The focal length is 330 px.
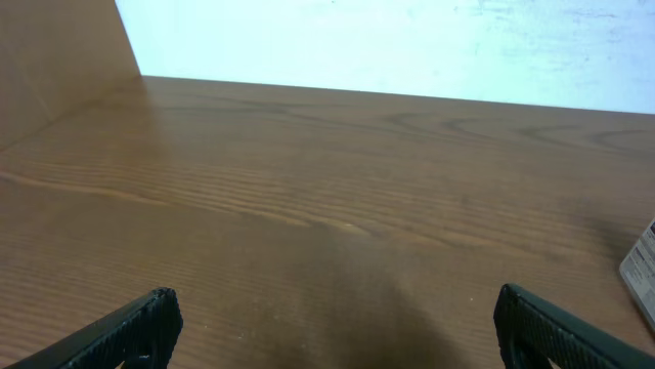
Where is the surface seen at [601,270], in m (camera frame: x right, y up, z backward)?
(0.239, -0.075, -0.290)

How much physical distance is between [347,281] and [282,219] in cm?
9.9

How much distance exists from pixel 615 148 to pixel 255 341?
20.15 inches

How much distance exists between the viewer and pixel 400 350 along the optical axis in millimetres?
238

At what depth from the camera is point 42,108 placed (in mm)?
505

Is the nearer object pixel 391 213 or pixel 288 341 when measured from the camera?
pixel 288 341

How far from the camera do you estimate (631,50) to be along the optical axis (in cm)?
47.0

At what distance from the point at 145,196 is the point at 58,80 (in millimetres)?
320

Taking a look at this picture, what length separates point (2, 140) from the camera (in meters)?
0.461

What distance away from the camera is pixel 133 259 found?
0.997 feet

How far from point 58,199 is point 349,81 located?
44.5 centimetres

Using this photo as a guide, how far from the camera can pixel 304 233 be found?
329 mm

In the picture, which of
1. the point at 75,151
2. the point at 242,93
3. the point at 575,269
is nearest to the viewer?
the point at 575,269

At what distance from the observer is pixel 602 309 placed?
0.261 m

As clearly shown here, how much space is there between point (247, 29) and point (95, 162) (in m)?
0.316

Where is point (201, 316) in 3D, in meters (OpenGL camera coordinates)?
(-0.101, -0.103, -0.259)

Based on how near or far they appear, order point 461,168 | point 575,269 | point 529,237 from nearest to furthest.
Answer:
point 575,269
point 529,237
point 461,168

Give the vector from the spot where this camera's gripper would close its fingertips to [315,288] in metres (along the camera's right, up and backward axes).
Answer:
(-0.011, -0.053, -0.183)

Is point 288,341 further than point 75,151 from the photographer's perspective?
No

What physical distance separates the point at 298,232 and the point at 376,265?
84mm

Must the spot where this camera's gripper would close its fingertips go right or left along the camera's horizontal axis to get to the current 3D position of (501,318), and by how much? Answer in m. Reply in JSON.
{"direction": "right", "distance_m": 0.049}

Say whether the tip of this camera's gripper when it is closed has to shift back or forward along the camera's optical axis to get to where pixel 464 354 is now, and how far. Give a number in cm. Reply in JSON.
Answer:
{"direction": "forward", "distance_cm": 13.9}

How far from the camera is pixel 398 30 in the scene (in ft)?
1.683

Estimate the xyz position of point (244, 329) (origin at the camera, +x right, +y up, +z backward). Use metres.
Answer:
(-0.065, -0.109, -0.251)

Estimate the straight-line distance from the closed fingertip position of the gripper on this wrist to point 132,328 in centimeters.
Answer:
4.8

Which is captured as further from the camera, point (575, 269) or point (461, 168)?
point (461, 168)

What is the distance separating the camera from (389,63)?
54.7 centimetres
